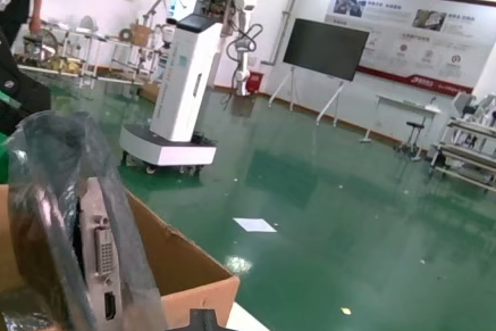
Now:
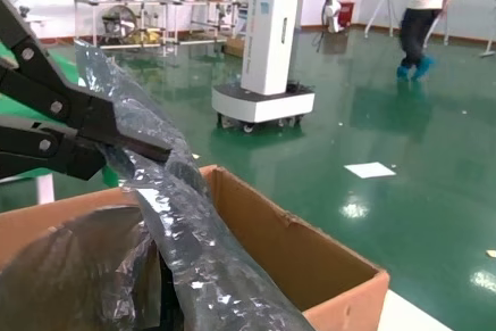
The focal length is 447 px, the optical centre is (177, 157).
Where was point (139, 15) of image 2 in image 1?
[61, 42]
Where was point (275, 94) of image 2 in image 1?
[180, 142]
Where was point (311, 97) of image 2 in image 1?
[213, 150]
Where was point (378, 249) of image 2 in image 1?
[251, 295]
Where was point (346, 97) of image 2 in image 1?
[244, 156]
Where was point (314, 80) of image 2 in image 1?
[218, 136]
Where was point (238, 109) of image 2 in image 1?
[144, 150]
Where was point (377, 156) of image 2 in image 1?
[263, 214]
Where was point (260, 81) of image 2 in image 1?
[168, 127]
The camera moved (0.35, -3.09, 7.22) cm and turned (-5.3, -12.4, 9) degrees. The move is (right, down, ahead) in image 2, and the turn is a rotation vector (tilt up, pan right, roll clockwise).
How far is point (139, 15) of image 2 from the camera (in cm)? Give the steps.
In image 1: (61, 42)
Lens distortion: small
Without the rotation = (61, 42) rotated by (5.3, 12.4, -9) degrees = (139, 14)
Parallax in y = 14 - 15 = -1 px, too small to triangulate
Estimated depth ~ 580.9 cm
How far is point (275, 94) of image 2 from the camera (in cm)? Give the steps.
In image 1: (180, 142)
Lens distortion: small
Without the rotation = (180, 142) rotated by (5.3, 12.4, -9) degrees = (273, 91)
Parallax in y = 91 - 94 = -3 px, too small to triangulate
Estimated depth ~ 315.5 cm
